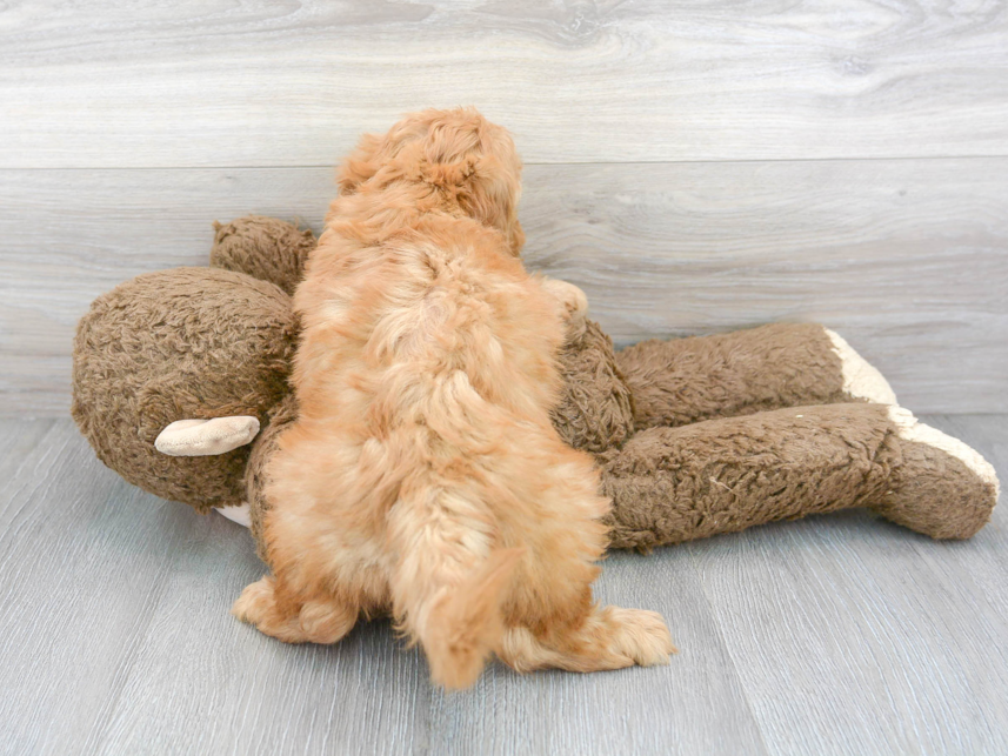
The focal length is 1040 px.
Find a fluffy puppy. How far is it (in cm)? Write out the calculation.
Position in the image: (435, 429)
Endpoints: (402, 124), (468, 683)
Size in pixels = √((468 - 402)² + (683 - 124)²) = 563 px
Actual size ≈ 31.3 cm
Distance from the camera = focal length × actual size / size in pixels = 1040 × 31.3 / 563 = 57.8 cm
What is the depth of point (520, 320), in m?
0.612
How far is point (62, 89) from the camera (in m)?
0.744
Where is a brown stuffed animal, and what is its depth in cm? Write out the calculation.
Position in the image: (615, 407)
Endpoints: (79, 358), (989, 470)
Size in pixels = √((989 - 79)² + (470 - 358)²) = 917 px
Actual size ≈ 59.7 cm
Distance from the camera = focal length × actual size / size in pixels = 1040 × 59.7 / 917 = 67.7 cm
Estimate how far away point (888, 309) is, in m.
0.807
